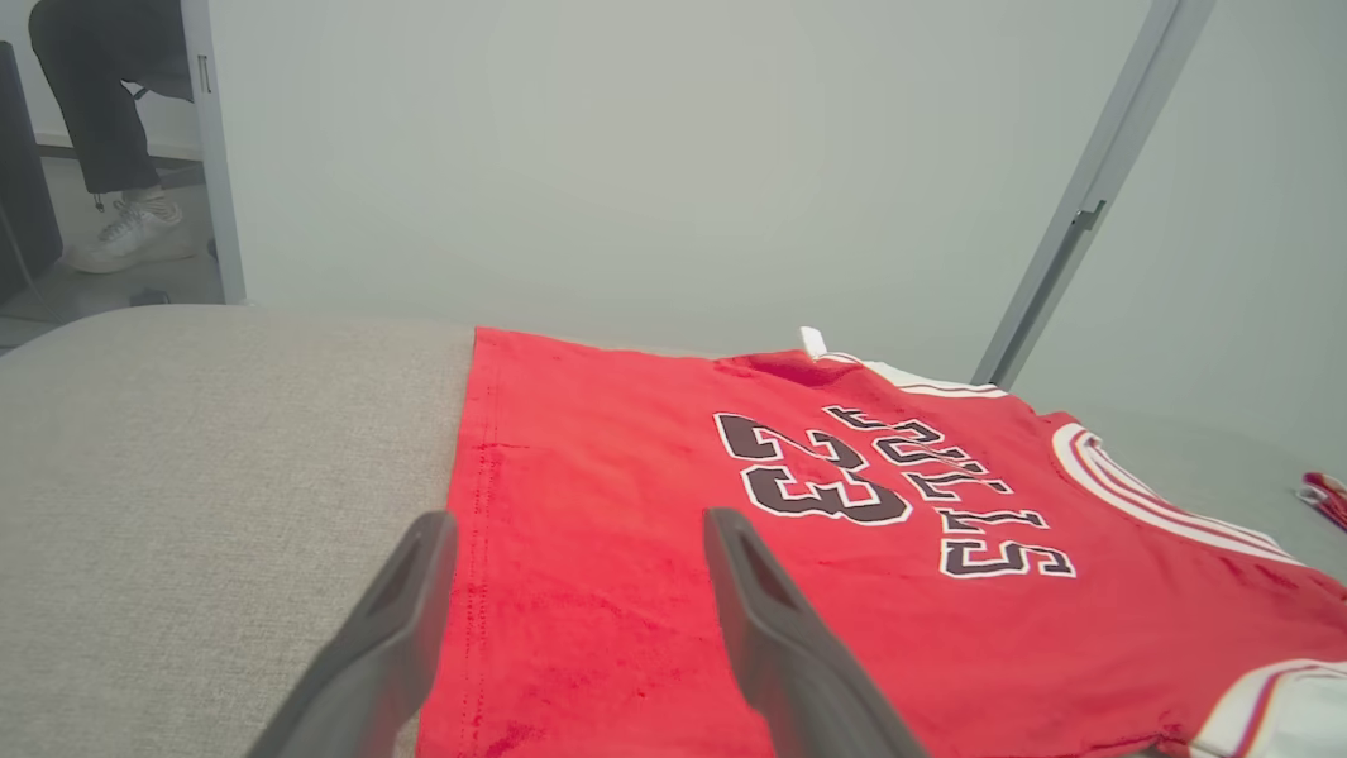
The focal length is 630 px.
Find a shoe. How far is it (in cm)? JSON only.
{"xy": [143, 238], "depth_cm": 140.8}
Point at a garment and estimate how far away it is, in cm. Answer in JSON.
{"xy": [1060, 615], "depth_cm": 25.8}
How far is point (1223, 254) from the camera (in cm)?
74.0
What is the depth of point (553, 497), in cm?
28.1
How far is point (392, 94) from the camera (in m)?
0.653
